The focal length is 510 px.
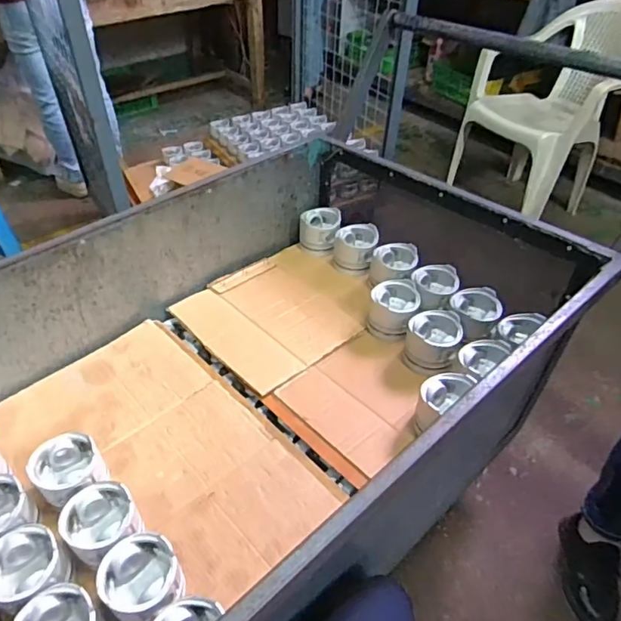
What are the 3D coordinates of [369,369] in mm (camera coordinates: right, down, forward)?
(112, 121, 1027)

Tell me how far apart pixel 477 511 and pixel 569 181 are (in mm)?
1595

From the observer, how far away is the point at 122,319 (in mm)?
1115

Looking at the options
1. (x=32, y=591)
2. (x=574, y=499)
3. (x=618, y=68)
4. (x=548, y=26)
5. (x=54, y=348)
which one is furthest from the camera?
(x=548, y=26)

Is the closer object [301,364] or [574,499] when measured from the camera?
[301,364]

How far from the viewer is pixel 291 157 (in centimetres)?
125.6

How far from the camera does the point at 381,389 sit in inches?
39.08

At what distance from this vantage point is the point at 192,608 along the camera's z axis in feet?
2.055

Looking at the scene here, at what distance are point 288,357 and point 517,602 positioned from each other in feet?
2.437

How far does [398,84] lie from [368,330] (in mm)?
1057

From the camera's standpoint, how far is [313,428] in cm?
94.1

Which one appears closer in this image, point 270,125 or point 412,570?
point 412,570

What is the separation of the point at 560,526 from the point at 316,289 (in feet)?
2.631

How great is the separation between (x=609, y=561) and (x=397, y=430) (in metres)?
0.619

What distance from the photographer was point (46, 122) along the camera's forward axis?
2.099 m

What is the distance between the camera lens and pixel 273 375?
3.333ft

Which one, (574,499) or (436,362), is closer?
(436,362)

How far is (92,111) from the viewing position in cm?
133.4

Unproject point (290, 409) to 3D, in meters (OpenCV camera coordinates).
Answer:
(-0.043, 0.194, 0.971)

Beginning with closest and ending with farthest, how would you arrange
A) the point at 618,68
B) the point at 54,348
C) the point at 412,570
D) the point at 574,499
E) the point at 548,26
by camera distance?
the point at 54,348
the point at 412,570
the point at 574,499
the point at 618,68
the point at 548,26

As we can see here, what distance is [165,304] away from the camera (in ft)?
3.865

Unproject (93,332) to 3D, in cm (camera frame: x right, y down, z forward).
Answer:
(-47.5, 5.1, 107.2)

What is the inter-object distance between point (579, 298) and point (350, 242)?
23.32 inches
